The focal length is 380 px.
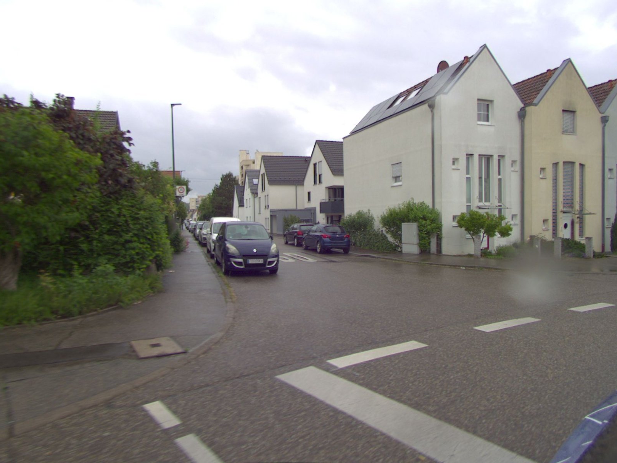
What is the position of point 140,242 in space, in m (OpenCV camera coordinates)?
(-3.76, 0.23, 8.37)

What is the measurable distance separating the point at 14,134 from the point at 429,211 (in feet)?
53.6

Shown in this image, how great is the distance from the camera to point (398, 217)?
763 inches

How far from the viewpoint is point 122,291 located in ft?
22.8

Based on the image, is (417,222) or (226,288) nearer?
(226,288)

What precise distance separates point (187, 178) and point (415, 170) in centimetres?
1450

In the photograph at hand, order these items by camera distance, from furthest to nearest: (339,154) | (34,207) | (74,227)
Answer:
(339,154) > (74,227) > (34,207)

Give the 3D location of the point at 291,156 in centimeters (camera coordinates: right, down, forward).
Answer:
(-223, -941, 4985)

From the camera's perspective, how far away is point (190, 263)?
13.5 metres

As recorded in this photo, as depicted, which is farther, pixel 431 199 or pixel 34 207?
pixel 431 199

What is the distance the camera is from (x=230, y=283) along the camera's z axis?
992 cm

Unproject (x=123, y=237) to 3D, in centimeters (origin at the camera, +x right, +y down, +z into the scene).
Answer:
(-396, 13, 799)

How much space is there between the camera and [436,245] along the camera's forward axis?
1837cm

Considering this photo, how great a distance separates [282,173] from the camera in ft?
155

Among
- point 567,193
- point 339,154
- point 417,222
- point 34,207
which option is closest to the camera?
point 34,207

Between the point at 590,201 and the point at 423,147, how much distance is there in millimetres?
10179

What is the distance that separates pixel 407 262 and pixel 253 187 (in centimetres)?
4411

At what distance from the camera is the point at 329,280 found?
10562mm

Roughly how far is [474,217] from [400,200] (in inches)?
200

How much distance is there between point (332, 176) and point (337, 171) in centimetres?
63

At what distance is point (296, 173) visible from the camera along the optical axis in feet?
156

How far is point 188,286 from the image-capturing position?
29.8 feet

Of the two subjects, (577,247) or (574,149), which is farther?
(574,149)
